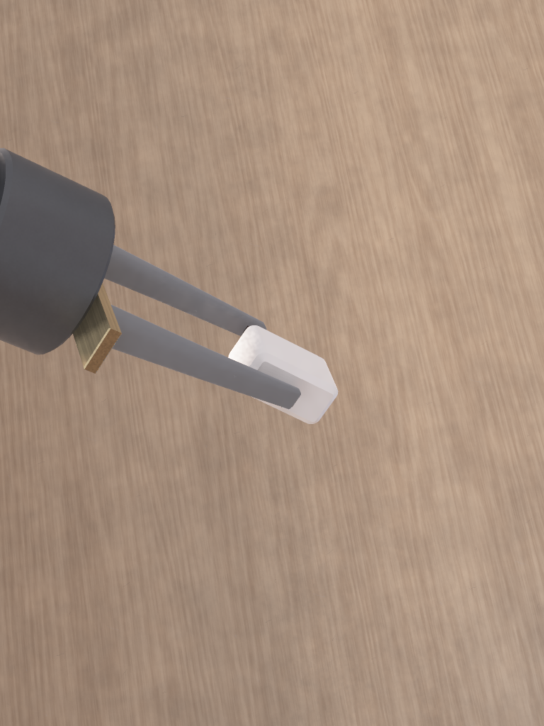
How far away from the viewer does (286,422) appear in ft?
6.591

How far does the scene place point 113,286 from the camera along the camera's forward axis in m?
2.108

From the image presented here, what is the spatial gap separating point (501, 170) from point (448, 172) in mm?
80

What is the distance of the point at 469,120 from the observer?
223.5cm

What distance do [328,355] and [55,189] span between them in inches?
58.39

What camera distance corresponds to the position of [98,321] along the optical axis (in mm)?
576

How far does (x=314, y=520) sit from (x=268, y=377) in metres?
1.327

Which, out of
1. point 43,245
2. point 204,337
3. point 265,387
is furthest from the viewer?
point 204,337

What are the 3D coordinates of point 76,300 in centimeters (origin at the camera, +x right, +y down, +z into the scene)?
(-7.8, -2.5, 58.2)

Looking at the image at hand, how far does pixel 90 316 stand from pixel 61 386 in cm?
147.0

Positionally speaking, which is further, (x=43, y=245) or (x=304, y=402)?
(x=304, y=402)

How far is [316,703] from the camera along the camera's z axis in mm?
1835

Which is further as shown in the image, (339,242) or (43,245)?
(339,242)

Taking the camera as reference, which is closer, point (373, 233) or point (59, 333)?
point (59, 333)

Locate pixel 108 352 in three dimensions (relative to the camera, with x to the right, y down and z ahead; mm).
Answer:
(-64, -4, 571)

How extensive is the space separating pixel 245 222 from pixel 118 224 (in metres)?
0.188

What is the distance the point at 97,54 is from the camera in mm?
2298

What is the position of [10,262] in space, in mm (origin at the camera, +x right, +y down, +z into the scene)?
(-101, -39, 565)

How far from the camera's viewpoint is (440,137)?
2.221m

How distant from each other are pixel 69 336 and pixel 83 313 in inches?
0.52

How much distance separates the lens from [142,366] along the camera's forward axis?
2050 mm

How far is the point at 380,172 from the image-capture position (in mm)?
2193

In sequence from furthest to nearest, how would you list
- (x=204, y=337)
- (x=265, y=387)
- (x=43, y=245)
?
(x=204, y=337), (x=265, y=387), (x=43, y=245)
